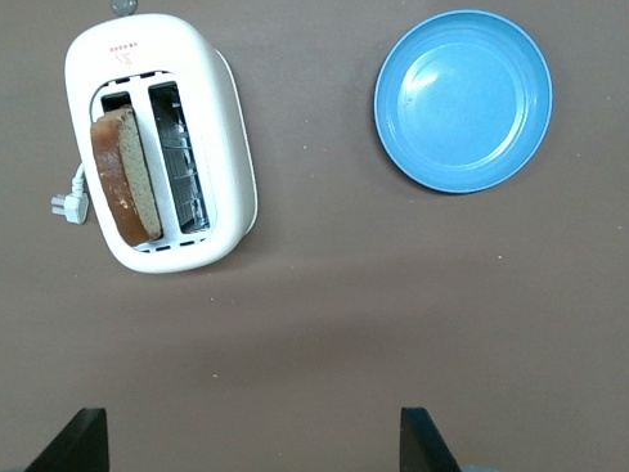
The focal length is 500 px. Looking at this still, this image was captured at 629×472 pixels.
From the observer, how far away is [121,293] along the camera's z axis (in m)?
0.601

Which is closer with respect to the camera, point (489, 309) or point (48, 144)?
point (48, 144)

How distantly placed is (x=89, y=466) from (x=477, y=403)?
596 mm

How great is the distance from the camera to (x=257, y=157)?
0.582 meters

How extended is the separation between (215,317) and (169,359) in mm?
82

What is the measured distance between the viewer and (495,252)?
2.013 ft

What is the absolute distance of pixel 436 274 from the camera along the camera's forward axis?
0.615m

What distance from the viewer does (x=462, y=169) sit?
587 millimetres

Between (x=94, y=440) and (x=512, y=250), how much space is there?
0.564 metres

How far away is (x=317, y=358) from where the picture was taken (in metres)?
0.626

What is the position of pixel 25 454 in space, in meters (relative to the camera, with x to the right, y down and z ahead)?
(-0.379, 0.287, 0.631)

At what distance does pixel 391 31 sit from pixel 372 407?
1.494 feet

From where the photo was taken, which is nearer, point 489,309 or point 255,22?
point 255,22

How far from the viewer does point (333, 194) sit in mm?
593

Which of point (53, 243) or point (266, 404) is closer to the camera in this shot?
point (53, 243)

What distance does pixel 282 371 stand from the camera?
627 mm

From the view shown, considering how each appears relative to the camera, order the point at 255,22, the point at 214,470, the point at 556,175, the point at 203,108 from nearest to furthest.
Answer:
1. the point at 203,108
2. the point at 255,22
3. the point at 556,175
4. the point at 214,470

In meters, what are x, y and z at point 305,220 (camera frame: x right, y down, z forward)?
(-0.011, -0.018, 0.597)

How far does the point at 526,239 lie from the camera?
0.613m

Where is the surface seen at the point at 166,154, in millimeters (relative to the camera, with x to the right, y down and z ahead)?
(-130, -71, 431)

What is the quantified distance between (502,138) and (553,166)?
0.074m

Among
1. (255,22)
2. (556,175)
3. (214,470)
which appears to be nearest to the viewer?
(255,22)

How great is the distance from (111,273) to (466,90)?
0.471 meters
